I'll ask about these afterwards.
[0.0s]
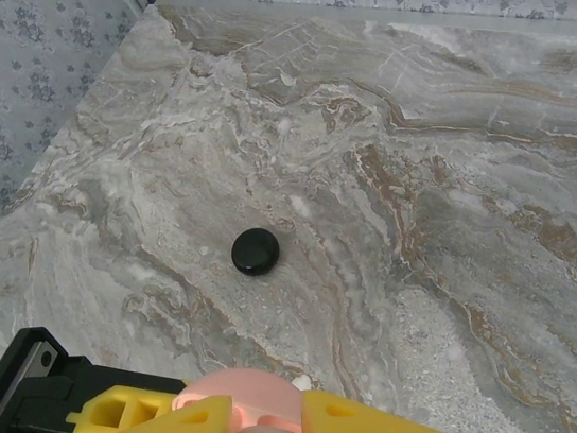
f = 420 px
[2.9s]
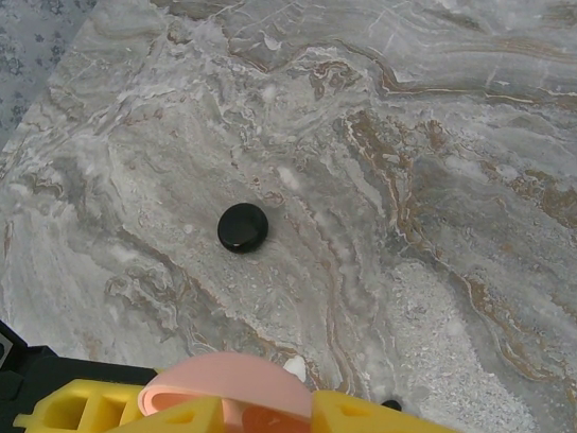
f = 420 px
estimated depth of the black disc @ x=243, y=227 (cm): 38.1
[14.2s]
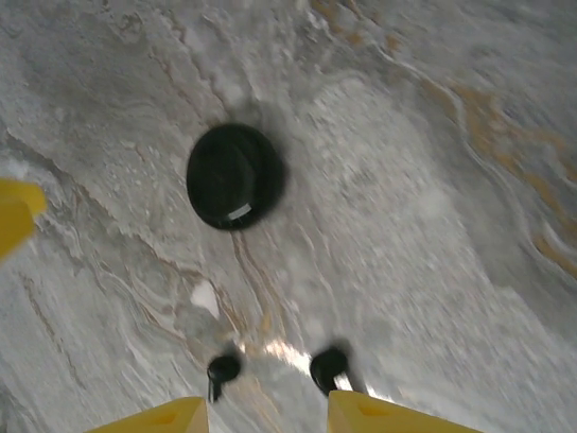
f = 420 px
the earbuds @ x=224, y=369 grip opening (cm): 1.4
